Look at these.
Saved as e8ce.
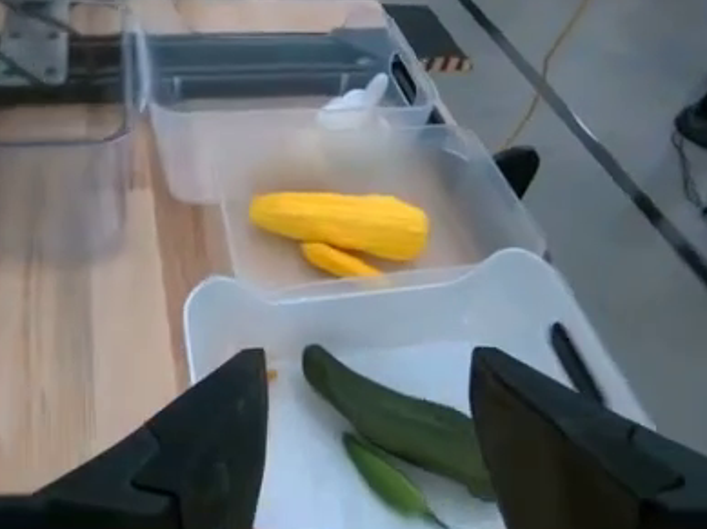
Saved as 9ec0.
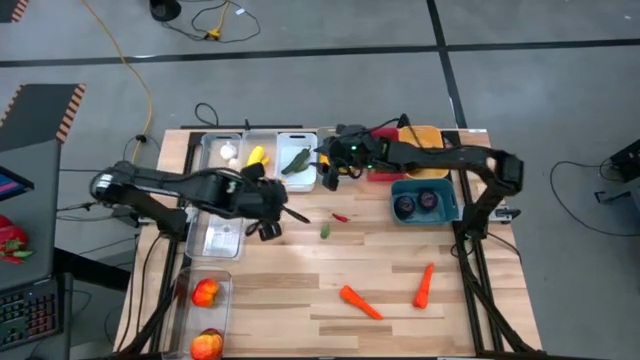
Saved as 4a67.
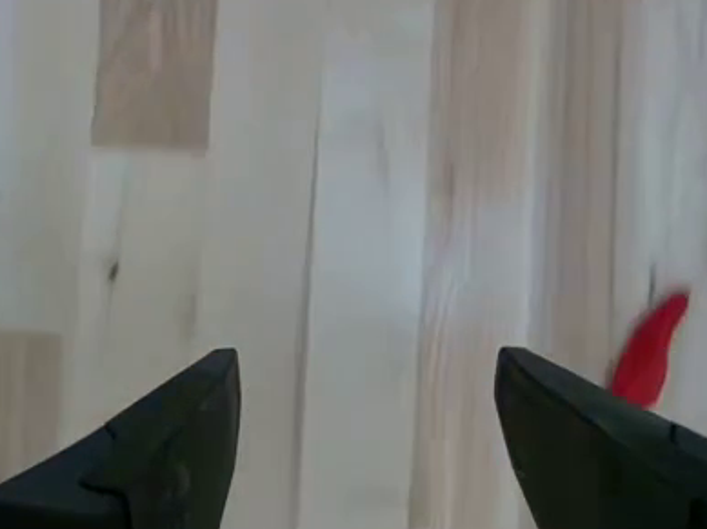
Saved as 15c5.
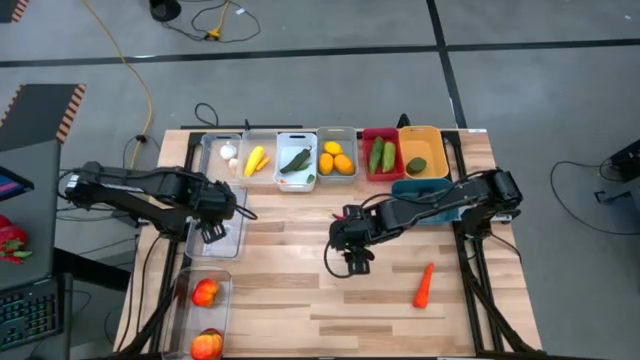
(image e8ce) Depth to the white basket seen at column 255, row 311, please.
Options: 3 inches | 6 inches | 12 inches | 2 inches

12 inches

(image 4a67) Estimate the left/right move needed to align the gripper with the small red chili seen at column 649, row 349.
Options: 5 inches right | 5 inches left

5 inches right

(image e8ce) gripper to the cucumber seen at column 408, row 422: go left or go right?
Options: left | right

right

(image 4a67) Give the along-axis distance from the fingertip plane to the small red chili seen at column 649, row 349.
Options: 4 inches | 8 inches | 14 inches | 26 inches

4 inches

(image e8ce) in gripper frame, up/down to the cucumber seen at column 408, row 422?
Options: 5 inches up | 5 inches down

5 inches down

